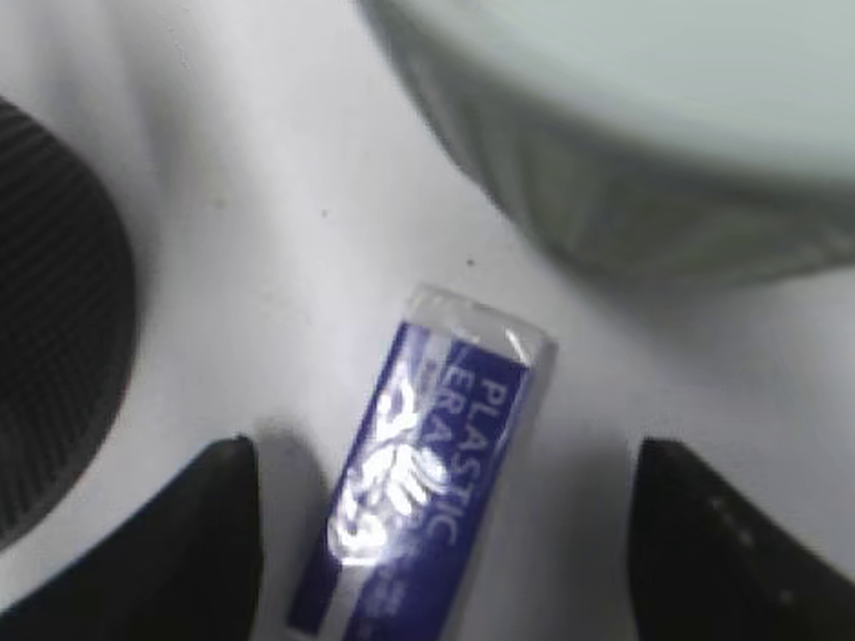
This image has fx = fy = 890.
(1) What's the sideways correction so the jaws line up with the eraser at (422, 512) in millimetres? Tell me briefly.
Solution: It's 2 mm to the left.
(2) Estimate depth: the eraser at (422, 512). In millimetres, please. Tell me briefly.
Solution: Estimated at 123 mm.
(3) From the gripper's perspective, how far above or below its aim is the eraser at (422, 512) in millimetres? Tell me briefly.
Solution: Shift 3 mm down to line up.
